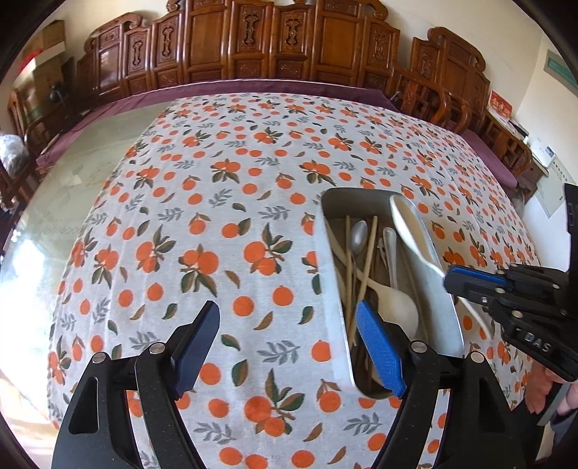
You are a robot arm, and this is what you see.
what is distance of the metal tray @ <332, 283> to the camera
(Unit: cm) about 18.3 cm
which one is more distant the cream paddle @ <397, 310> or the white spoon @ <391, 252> the white spoon
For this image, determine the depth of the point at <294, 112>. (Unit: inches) about 17.8 in
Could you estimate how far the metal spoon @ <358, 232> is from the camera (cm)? about 24.2 cm
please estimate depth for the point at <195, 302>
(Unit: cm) about 20.8 cm
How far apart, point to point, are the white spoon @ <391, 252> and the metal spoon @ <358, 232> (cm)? about 5.0 cm
